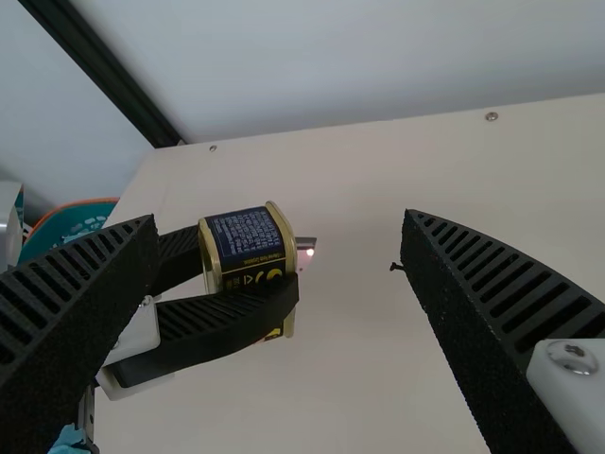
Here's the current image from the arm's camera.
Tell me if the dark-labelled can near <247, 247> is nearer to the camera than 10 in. yes
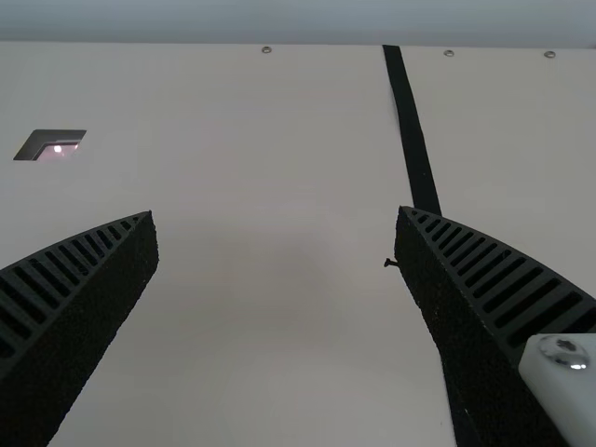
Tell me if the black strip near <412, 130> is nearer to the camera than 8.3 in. no
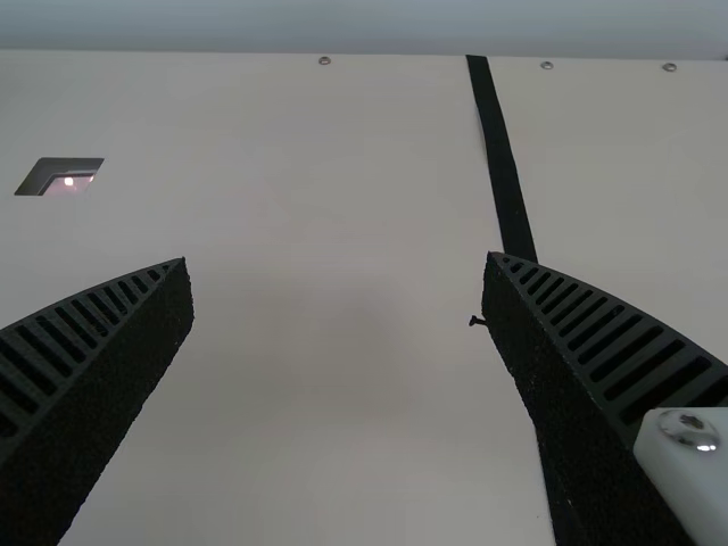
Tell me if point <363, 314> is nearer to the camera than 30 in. yes
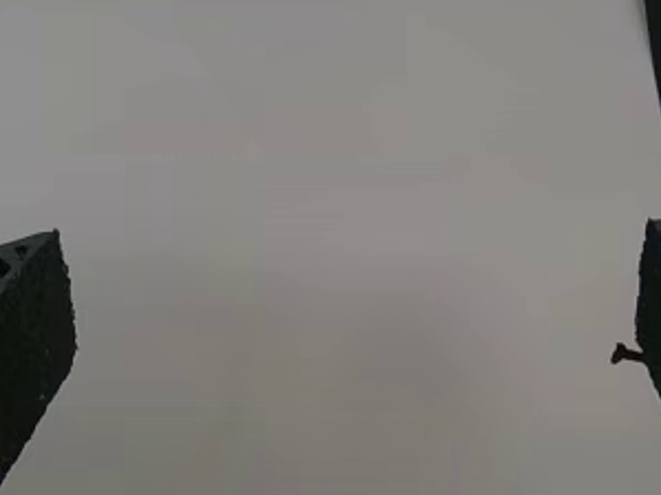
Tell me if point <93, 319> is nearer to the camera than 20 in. yes
